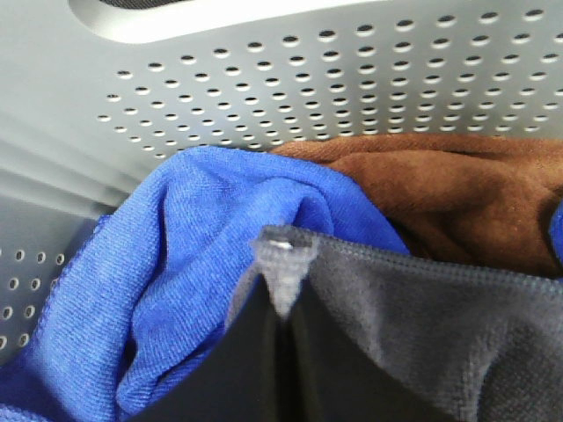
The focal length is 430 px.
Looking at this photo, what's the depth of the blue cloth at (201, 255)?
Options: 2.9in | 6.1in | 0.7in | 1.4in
6.1in

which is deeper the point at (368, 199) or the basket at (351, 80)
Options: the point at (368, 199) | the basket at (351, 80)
the point at (368, 199)

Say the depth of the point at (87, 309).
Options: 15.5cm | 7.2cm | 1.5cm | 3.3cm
15.5cm

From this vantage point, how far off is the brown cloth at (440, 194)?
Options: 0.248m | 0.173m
0.173m

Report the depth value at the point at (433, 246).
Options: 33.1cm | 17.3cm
17.3cm

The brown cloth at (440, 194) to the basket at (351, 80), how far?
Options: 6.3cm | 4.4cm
6.3cm

